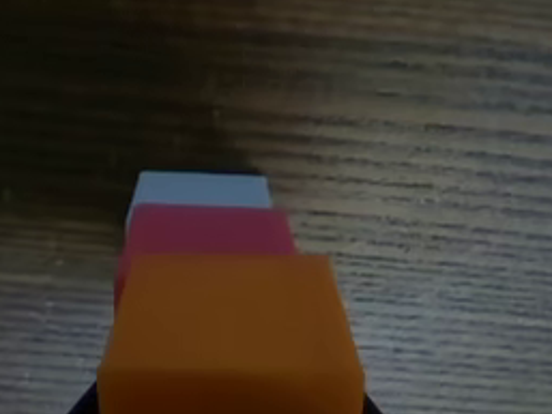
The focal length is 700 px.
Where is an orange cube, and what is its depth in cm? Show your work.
Location: (230, 372)
Edges: (99, 401), (361, 401)
Span in the image = 361 - 99 = 262 px
True span: about 2.8 cm
Depth = focal length * true span / span in the image = 700 * 2.8 / 262 = 7.5 cm
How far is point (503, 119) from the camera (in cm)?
14.0
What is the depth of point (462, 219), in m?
0.147
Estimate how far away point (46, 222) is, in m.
0.145
